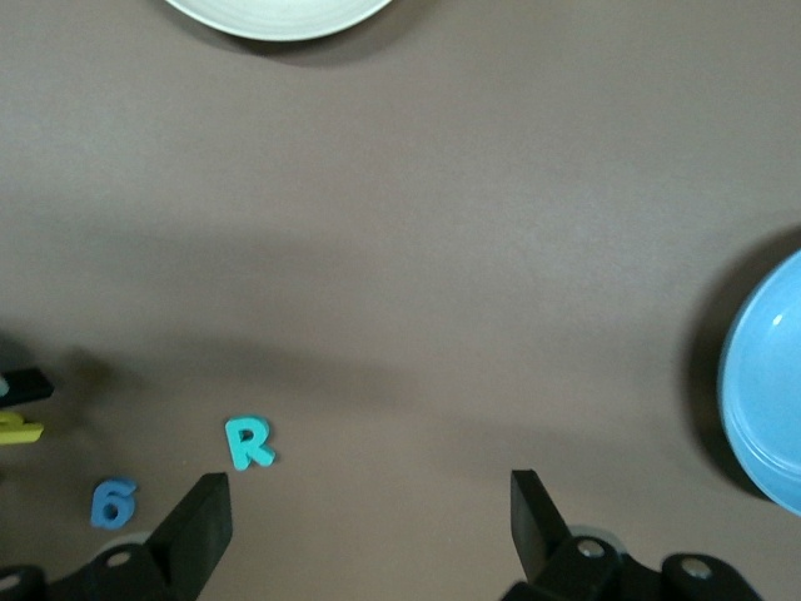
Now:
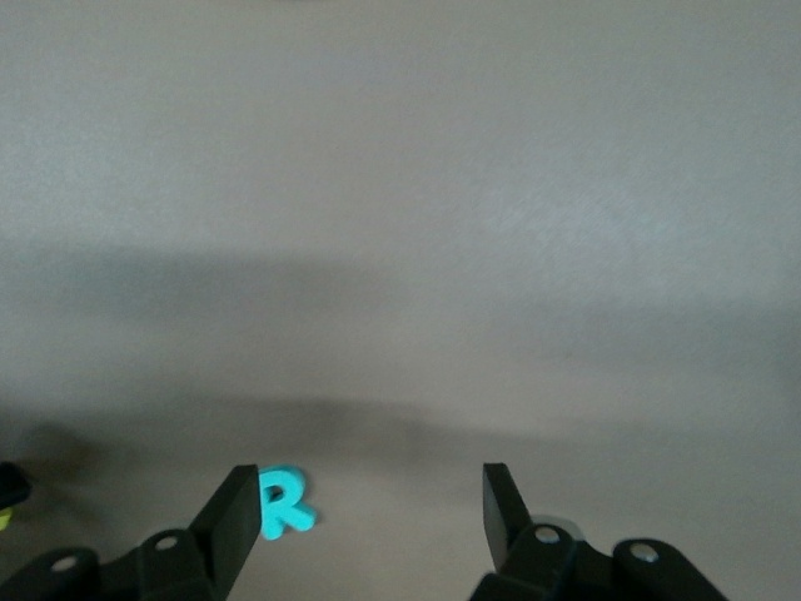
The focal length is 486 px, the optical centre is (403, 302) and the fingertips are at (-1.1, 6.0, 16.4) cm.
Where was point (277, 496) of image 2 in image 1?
[247, 438]
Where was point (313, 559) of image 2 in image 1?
[271, 488]
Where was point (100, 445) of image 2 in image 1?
[113, 371]
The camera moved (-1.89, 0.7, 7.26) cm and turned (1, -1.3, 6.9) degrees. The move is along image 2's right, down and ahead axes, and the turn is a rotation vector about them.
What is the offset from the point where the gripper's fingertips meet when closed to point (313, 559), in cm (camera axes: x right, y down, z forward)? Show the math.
In image 1: (271, 488)
Lens distortion: small
Corrected for the turn = (271, 488) rotated by (-1, 1.3, -6.9) degrees = (306, 511)
Parallax in y = 511 - 559 = -48 px
Pixels from centre = 511 - 302 = 209 px
Depth = (focal length * move down - pixels from centre * move ahead) / parallax = (486 * 0.7 - 209 * 7.26) / (-48) = (340.2 - 1517.34) / (-48) = -1177.14 / (-48) = 24.5 cm
Right of the camera = (x - centre x) * depth / focal length = (313 - 403) * 24.5 / 486 = -4.5 cm
Down from the camera = (y - centre y) * depth / focal length = (559 - 302) * 24.5 / 486 = 13.0 cm
Offset = (right, down, depth) - fingertips = (-4.5, 13.0, 24.5) - (-1.1, 6.0, 16.4) = (-3.4, 7.0, 8.1) cm
Between the fingers? no
